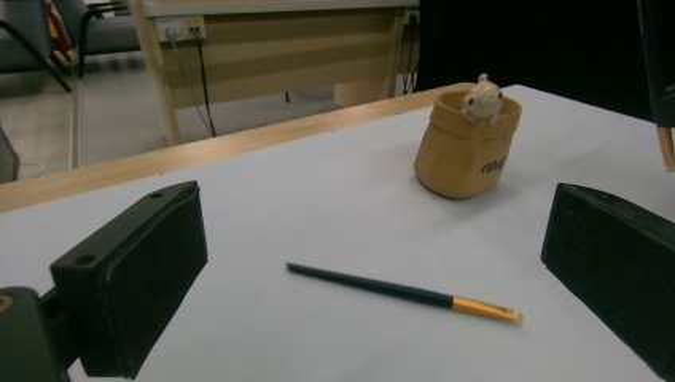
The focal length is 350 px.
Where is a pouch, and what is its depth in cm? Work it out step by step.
Pixel: (465, 147)
Edge pixels: (448, 198), (487, 79)
Apparent size = √((487 − 448)² + (198 − 79)²) = 125 px
Real size ≈ 10.3 cm
Distance = focal length × real size / apparent size = 350 × 10.3 / 125 = 28.8 cm
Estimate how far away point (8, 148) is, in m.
1.507
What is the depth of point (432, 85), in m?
1.493
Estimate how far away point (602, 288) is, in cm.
7.8
